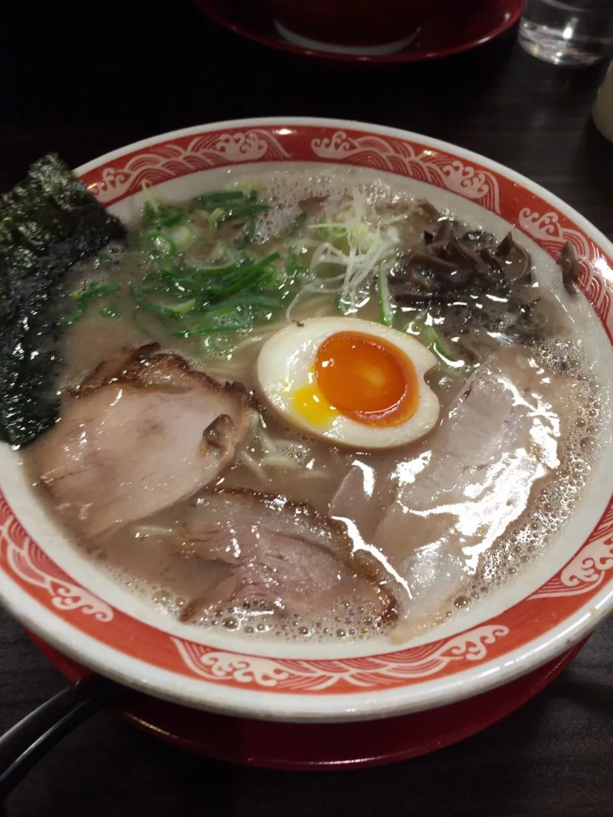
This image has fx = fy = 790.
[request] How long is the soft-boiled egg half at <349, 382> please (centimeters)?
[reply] 5.5 cm
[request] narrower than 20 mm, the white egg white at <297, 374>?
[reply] no
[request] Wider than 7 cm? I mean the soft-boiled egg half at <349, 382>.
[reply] no
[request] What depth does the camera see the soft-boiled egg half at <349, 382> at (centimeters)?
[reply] 23.4 cm
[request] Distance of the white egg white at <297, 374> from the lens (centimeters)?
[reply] 23.3 cm
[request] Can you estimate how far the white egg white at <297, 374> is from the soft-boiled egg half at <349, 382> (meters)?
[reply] 0.015 m
